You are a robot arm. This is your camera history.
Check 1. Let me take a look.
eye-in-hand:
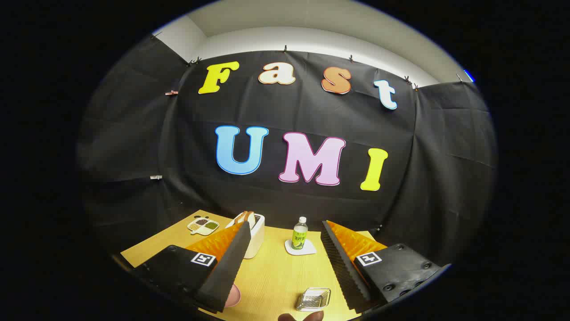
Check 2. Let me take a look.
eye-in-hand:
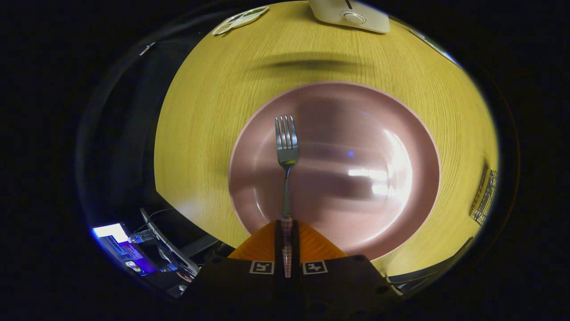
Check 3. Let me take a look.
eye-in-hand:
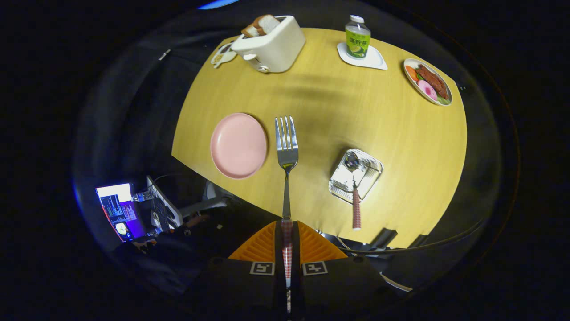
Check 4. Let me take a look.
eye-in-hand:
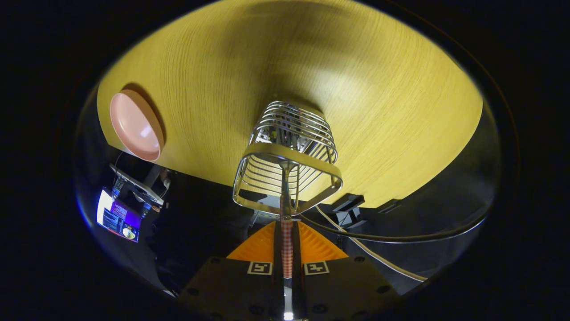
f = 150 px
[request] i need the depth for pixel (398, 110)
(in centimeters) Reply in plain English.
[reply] I'd estimate 12.8 cm.
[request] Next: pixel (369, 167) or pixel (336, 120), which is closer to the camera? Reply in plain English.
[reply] That would be pixel (336, 120).
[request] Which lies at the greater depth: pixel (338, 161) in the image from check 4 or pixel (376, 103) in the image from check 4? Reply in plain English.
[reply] Pixel (338, 161) in the image from check 4.
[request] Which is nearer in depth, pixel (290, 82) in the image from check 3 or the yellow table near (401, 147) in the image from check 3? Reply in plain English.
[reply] The yellow table near (401, 147) in the image from check 3, by the look of it.
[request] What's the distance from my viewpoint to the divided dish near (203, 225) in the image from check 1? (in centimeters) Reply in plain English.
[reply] Roughly 65.4 cm.
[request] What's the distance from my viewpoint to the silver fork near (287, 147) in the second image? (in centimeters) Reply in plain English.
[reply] It's roughly 14.3 cm from the lens.
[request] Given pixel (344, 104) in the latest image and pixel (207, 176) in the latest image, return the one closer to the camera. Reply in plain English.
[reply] Pixel (344, 104) in the latest image is the nearer one.
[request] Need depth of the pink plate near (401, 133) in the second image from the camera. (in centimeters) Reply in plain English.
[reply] 10.7 cm from the camera.
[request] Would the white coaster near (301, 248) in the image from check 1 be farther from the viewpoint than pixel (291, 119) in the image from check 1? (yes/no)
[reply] no
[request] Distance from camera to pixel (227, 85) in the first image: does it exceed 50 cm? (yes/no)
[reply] yes
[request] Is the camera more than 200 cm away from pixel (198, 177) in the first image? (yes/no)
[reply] no
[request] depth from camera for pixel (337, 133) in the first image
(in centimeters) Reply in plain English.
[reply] Its depth is about 77.1 cm.
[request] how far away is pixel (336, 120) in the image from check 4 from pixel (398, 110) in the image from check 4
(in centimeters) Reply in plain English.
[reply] It comes to 8.6 cm.
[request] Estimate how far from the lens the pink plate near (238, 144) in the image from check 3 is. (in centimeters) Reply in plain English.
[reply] 41.5 cm, roughly.
